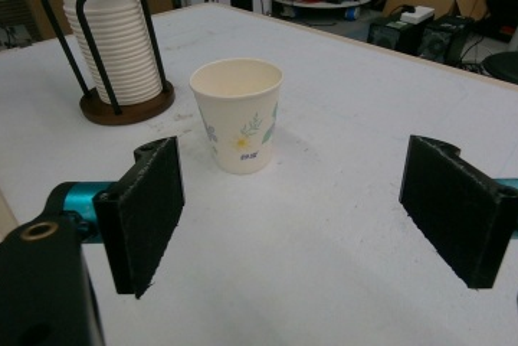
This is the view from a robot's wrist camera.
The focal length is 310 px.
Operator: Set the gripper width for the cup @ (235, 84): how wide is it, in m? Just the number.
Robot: 0.061
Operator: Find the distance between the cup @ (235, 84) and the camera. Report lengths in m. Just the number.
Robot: 0.273
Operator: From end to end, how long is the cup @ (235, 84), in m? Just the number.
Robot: 0.096
